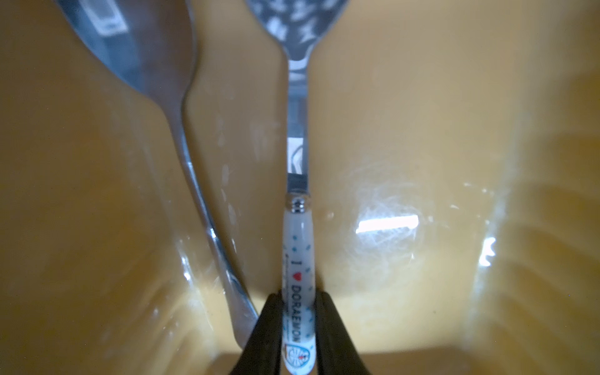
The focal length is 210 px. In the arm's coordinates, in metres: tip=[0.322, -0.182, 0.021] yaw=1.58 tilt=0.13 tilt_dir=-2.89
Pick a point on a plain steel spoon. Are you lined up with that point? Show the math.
Plain steel spoon: at (138, 34)
Where the gripper would land: (295, 301)
Gap right in the image ≈ -0.042 m
Gap up in the image ≈ 0.096 m
Image right, in the arm's axes = (cos(yaw), sin(yaw)) = (cos(1.58), sin(1.58)) = (-0.009, 1.000)
Image up, in the arm's axes = (-sin(yaw), cos(yaw)) = (-1.000, -0.009)
Move = gap right · image right + gap up · image up = -0.042 · (-0.009, 1.000) + 0.096 · (-1.000, -0.009) = (-0.096, -0.043) m
New position = tip + move = (0.322, -0.182) + (-0.096, -0.043) = (0.226, -0.225) m
Length of the move = √((-0.096)² + (-0.043)²) = 0.105 m
Lined up (within 0.02 m)? 0.105 ≥ 0.02, so no
